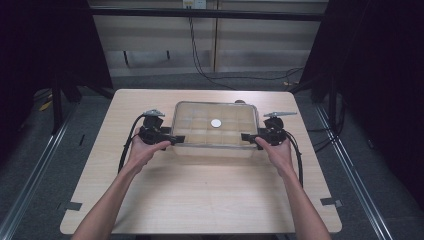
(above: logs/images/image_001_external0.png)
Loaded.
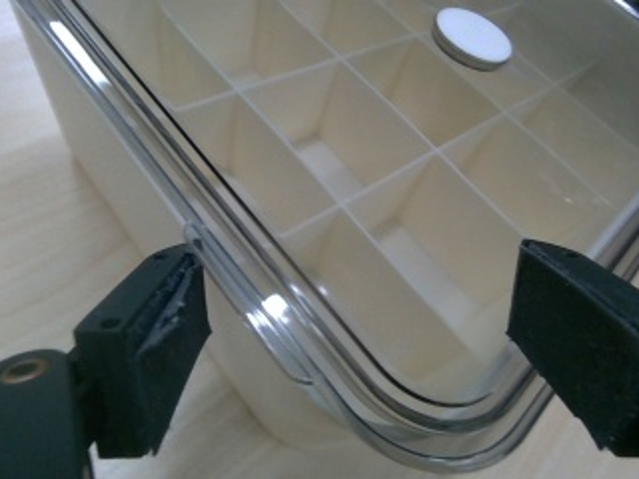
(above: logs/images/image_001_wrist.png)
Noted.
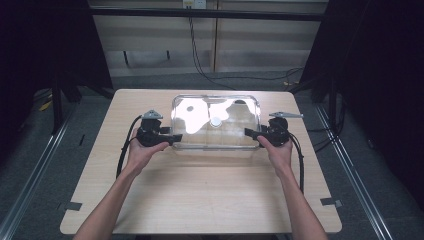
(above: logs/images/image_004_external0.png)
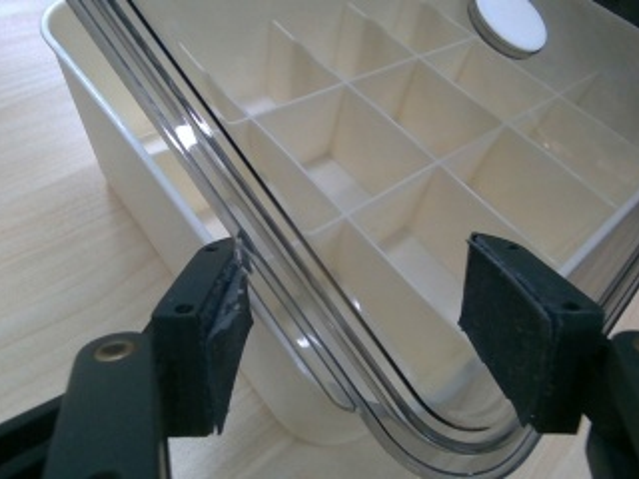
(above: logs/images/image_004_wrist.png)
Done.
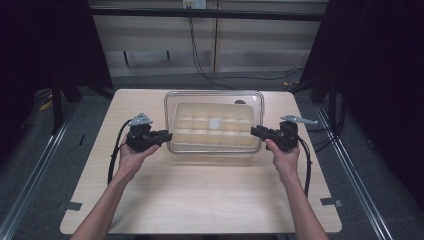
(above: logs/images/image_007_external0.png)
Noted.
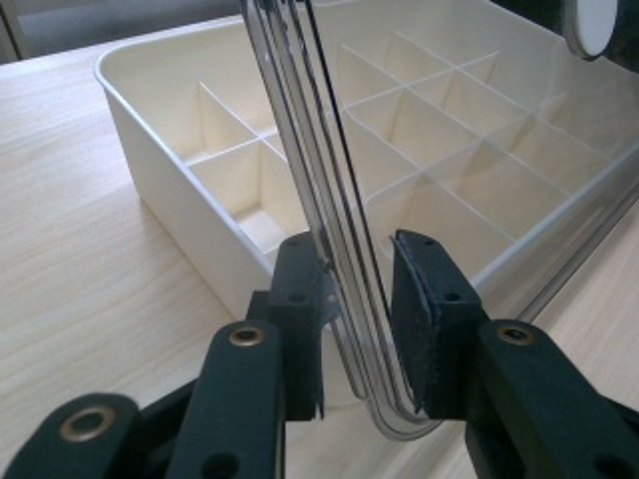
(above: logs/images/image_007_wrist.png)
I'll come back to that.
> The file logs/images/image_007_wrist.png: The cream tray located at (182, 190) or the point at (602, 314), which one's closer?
The cream tray located at (182, 190) is the nearer one.
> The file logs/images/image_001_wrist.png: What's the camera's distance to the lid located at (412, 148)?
Around 18.9 cm.
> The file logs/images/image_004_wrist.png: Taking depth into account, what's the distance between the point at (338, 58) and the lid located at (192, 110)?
20.4 cm
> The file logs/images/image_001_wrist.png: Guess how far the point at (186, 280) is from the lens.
Maybe 8.1 cm.
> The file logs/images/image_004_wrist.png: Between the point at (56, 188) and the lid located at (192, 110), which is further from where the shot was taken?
The point at (56, 188), I'd say.
